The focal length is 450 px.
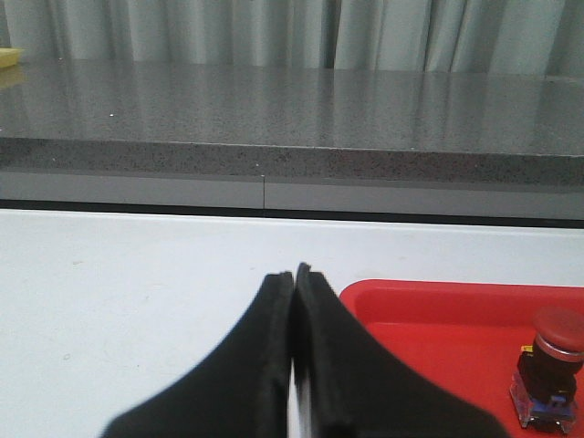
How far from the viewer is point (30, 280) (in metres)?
0.438

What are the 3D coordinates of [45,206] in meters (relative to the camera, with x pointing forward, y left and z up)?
(0.583, 0.320, -0.010)

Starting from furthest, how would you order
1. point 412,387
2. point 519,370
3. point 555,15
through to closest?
1. point 555,15
2. point 519,370
3. point 412,387

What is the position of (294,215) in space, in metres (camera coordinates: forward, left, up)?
(0.578, -0.002, -0.022)

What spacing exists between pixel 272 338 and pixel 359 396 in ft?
0.081

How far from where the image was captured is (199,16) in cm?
106.8

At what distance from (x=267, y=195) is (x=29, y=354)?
30.4 centimetres

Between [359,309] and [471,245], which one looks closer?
[359,309]

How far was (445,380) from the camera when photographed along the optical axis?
335mm

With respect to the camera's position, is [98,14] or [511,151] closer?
[511,151]

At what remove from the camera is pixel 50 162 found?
1.791 feet

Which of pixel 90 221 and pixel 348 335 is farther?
pixel 90 221

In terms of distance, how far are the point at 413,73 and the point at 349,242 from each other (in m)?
0.676

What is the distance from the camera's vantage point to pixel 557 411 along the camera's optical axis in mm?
282

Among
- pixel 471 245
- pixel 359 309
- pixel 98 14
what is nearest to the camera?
pixel 359 309

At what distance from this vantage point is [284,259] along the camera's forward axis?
1.589 ft

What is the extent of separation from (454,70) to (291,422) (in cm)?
102.1

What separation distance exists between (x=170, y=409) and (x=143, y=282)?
1.325 feet

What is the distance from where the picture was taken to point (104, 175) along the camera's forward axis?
557 mm

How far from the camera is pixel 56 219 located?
0.553 m

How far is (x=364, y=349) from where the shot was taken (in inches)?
3.10

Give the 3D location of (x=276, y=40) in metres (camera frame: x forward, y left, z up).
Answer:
(1.099, 0.039, 0.387)

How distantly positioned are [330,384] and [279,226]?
48.3 cm
